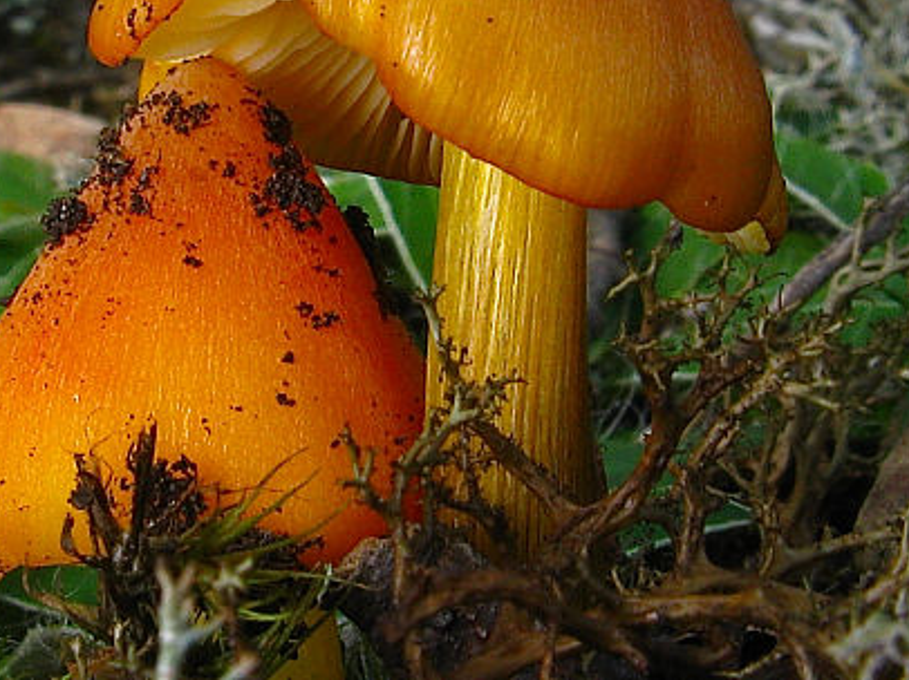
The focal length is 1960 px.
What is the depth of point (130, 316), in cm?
12.2
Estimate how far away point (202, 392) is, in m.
0.120
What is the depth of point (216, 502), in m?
0.118
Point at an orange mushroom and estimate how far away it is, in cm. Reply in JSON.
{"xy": [480, 19], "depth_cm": 11.3}
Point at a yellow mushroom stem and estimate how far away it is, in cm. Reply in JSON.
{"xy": [520, 323], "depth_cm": 12.7}
